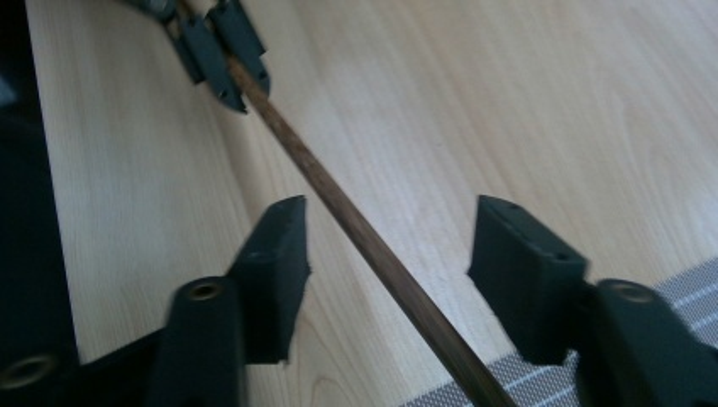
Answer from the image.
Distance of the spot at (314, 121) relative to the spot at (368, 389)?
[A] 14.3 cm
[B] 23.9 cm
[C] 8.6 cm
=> [A]
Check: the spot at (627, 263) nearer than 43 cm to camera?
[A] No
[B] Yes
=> [B]
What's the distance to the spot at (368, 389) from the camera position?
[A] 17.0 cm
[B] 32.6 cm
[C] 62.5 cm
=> [A]
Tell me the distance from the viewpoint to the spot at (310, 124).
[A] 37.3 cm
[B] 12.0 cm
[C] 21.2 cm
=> [C]
